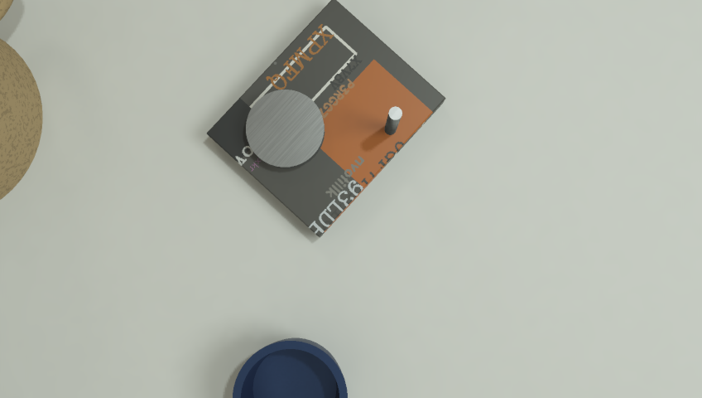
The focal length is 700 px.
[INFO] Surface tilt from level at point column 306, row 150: 0°
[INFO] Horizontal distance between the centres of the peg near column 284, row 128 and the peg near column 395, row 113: 0.042 m
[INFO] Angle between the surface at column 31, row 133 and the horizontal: 89°
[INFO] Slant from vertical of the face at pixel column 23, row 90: 1°
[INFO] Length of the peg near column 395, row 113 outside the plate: 0.033 m
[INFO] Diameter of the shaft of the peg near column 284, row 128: 0.031 m
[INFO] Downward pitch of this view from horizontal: 86°
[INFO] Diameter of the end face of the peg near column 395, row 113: 0.005 m
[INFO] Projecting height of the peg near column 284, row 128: 0.006 m
